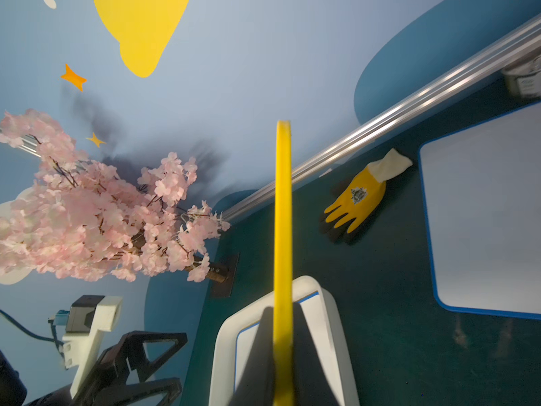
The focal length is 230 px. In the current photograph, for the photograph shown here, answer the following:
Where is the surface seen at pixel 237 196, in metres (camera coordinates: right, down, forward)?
(-0.120, -0.027, 0.846)

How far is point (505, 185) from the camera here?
34.5 centimetres

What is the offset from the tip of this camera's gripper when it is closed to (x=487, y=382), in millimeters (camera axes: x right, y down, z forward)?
(266, 160, 188)

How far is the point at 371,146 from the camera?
568mm

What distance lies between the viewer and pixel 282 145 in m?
0.102

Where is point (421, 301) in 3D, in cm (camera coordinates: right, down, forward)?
(24.5, 14.8, 36.9)

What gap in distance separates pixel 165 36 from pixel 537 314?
71.2cm

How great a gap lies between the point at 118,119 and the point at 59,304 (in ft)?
1.734

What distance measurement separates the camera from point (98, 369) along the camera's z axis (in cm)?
26.8

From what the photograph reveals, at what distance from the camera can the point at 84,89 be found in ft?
1.830

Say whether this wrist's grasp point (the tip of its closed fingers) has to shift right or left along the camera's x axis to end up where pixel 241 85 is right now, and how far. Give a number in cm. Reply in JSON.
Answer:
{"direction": "left", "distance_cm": 6.7}

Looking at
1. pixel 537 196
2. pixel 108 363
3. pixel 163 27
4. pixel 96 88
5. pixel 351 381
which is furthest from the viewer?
pixel 96 88

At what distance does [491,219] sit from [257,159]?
0.531m

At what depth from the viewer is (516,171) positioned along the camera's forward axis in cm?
34.2

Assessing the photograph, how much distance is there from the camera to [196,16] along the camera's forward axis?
1.361ft

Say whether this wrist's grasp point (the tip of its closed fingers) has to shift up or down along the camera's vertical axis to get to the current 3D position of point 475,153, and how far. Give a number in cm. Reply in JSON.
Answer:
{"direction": "up", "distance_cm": 12.9}

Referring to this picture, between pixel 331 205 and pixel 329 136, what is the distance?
6.86 inches

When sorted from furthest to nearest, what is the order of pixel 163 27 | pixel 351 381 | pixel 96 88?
pixel 96 88 → pixel 163 27 → pixel 351 381

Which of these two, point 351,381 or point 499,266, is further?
point 351,381

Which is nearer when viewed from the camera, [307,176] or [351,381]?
[351,381]

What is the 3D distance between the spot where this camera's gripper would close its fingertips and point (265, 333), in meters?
0.020

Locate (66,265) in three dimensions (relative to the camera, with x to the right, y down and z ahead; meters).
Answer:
(-0.446, 0.126, 0.512)

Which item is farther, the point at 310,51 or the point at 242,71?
the point at 242,71

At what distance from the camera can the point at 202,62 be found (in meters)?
0.479

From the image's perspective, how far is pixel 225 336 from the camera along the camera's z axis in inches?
25.66

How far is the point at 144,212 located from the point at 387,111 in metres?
0.657

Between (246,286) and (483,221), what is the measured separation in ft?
1.965
